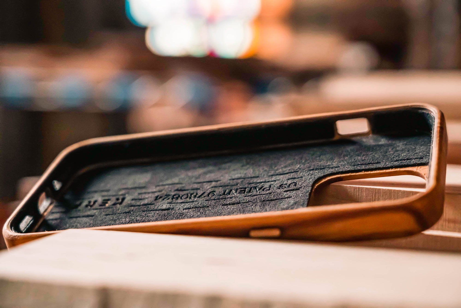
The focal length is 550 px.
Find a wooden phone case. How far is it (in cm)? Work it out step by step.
Position in the image: (245, 178)
Endpoints: (22, 201), (445, 162)
Size in the image = √((445 − 22)² + (201 − 162)²) = 425 px
Physical size ≈ 14.4 cm
Depth = focal length × physical size / size in the image = 550 × 14.4 / 425 = 18.6 cm
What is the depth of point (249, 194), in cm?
17.6
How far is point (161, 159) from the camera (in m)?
0.221
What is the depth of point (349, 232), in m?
0.146
